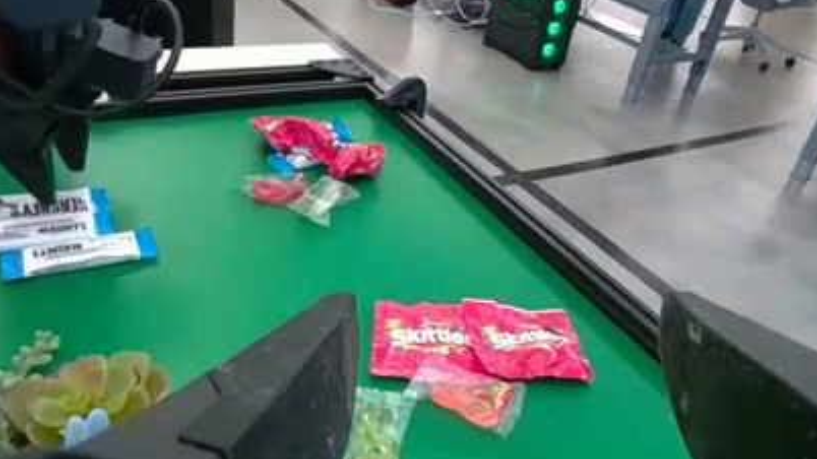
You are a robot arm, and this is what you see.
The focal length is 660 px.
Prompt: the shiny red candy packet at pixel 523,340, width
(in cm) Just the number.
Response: 7.6

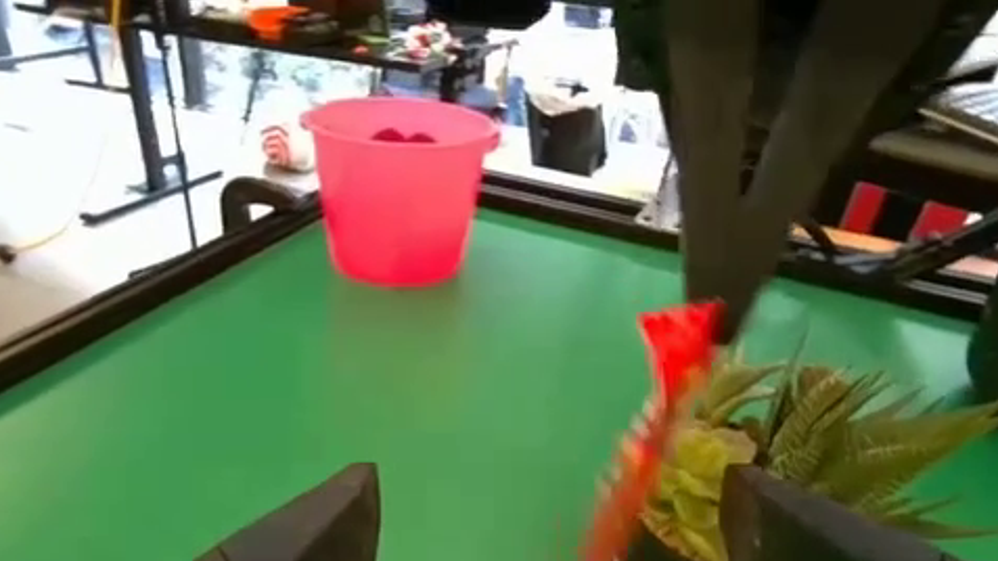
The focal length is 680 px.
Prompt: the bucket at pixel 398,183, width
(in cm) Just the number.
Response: 11.9

